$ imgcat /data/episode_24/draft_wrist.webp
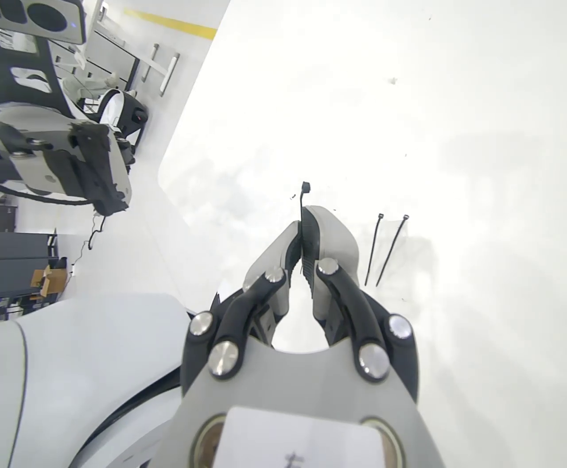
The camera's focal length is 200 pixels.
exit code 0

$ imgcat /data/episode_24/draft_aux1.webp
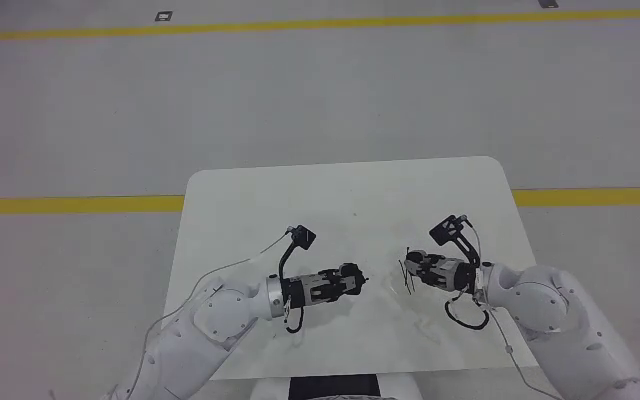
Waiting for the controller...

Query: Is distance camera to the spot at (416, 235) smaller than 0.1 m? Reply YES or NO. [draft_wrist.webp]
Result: NO
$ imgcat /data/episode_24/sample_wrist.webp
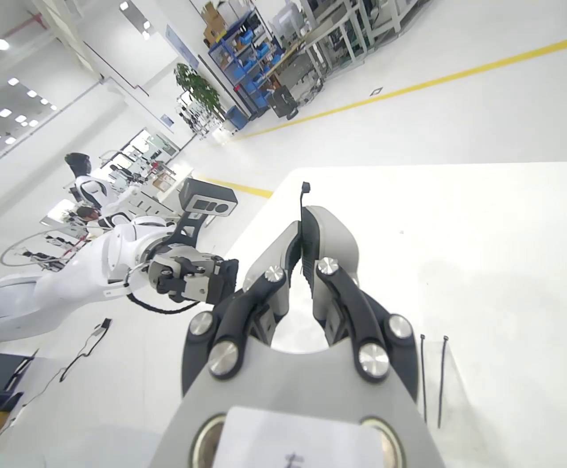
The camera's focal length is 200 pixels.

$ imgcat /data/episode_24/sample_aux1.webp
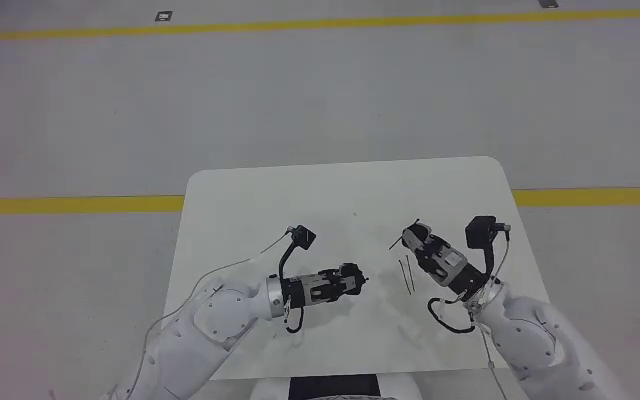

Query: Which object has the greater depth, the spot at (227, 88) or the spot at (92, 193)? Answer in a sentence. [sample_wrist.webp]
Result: In terms of distance to the camera, between the spot at (227, 88) and the spot at (92, 193) the larger belongs to the spot at (227, 88).
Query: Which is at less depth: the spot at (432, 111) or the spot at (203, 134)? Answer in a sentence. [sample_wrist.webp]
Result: Of the two, the spot at (432, 111) and the spot at (203, 134), the one nearest the camera is the spot at (432, 111).
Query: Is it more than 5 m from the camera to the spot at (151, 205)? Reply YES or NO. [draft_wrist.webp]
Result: NO
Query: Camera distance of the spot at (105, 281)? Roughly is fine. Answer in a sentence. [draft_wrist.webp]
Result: Looking through the camera, the spot at (105, 281) is about 2.45 m away.
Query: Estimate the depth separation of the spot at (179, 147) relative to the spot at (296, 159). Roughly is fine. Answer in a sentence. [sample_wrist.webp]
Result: The depth of the spot at (179, 147) exceeds that of the spot at (296, 159) by 3.57 m.
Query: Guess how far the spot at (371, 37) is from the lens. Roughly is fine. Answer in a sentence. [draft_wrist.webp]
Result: Seen from the camera, the spot at (371, 37) lies at a depth of 0.29 m.
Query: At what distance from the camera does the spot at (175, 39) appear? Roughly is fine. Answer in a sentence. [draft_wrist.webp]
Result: The spot at (175, 39) appears at a camera distance of 2.18 m.
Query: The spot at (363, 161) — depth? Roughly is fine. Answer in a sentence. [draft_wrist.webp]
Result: The spot at (363, 161) has a depth from the camera of 0.27 m.
